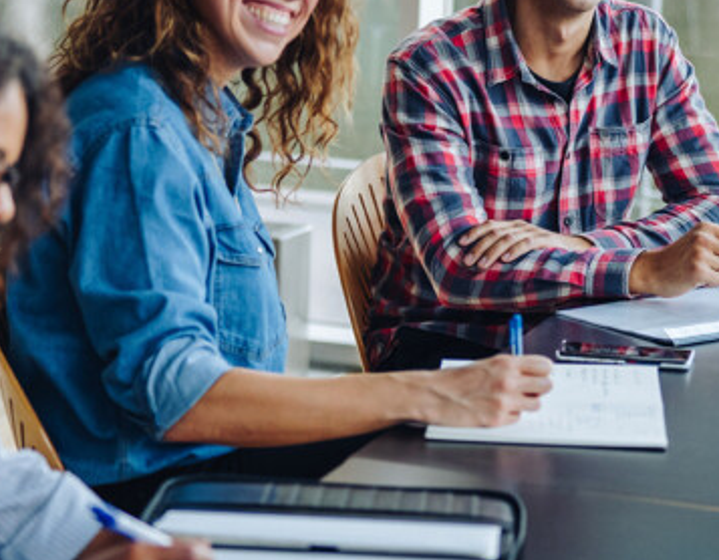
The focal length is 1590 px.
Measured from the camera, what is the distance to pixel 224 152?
2053 mm

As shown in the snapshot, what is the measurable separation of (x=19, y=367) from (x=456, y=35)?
3.49 feet

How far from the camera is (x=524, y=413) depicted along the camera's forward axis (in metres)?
1.84

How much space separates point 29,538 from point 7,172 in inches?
14.5

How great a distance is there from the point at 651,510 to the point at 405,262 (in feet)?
3.69

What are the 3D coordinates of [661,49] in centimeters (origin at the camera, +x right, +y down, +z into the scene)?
(52, -39, 277)

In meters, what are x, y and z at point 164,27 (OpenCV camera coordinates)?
(-0.24, -0.31, 1.96)

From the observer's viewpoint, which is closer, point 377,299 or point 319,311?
point 377,299

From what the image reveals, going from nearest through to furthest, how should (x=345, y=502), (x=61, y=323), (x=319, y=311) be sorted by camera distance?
(x=345, y=502), (x=61, y=323), (x=319, y=311)

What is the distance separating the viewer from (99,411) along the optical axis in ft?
6.21

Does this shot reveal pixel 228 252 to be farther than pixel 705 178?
No

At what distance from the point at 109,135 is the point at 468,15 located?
102 centimetres

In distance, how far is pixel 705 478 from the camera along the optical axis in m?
1.67

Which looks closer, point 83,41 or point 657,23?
point 83,41

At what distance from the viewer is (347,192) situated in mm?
2667

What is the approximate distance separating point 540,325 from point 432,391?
51cm

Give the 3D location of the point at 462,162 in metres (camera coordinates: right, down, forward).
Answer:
(0.16, -0.19, 2.58)

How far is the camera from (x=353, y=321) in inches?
107

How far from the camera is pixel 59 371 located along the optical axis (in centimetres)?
188

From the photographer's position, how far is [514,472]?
1670 mm

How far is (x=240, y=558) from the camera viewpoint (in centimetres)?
134

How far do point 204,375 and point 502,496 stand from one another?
1.41ft

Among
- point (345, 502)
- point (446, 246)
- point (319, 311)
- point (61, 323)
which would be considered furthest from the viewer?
point (319, 311)
